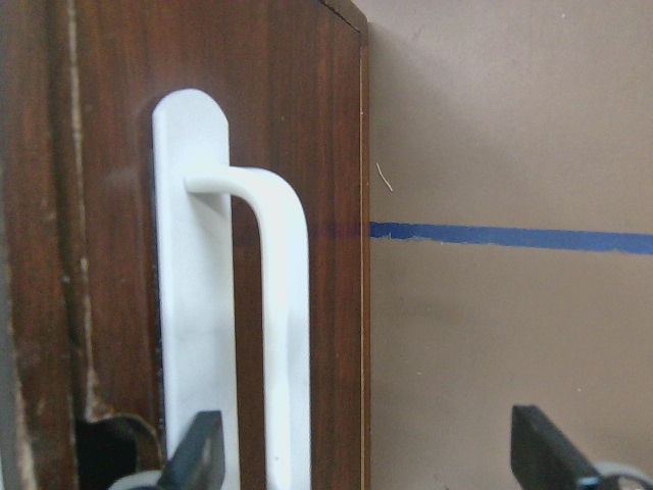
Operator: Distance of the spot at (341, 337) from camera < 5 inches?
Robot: No.
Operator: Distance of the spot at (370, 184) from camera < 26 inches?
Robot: Yes.
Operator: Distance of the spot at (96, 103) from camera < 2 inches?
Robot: No.
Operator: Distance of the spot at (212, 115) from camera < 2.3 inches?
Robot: No.
